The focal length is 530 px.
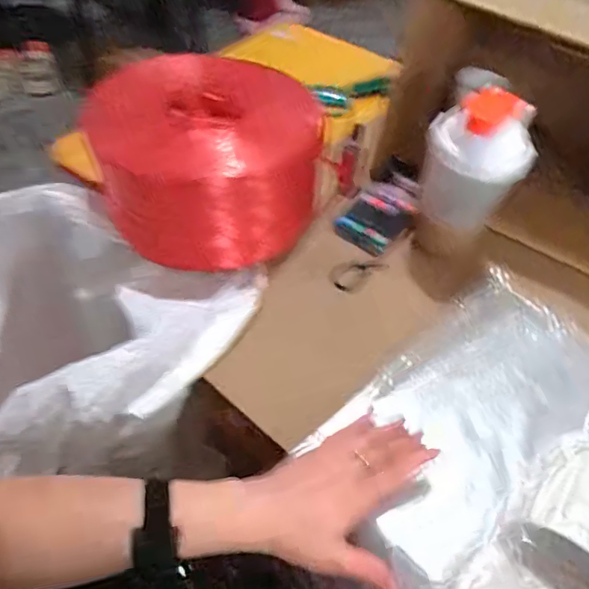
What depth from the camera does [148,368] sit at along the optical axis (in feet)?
1.627

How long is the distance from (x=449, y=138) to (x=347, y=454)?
317 millimetres

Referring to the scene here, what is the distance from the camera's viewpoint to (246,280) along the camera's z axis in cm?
58.2

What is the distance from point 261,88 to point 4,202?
0.318 metres

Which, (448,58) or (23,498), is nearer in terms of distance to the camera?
(23,498)

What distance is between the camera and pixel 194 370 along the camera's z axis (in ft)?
1.663

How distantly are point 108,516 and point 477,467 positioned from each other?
0.327 meters

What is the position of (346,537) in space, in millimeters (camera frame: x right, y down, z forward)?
(42, 197, 426)

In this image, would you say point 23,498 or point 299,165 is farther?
point 299,165

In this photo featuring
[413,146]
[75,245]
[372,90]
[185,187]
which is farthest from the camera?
[372,90]

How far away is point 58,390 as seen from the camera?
49.4cm

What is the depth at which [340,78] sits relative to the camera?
121.0 cm

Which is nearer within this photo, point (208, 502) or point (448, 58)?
point (208, 502)

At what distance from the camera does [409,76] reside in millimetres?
724

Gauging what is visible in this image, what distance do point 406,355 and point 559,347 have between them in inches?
6.44

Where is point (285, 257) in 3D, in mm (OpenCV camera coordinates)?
(-11, -44, 624)

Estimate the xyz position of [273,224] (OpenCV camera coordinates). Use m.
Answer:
(-0.023, -0.079, 0.596)

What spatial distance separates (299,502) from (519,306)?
0.339m

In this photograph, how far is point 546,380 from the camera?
537 mm

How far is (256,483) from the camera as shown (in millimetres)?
447

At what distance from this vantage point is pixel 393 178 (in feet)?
2.261

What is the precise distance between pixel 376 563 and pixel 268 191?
0.364 metres

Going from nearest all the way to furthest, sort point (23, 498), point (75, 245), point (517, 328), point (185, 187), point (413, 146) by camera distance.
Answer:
1. point (23, 498)
2. point (185, 187)
3. point (517, 328)
4. point (75, 245)
5. point (413, 146)
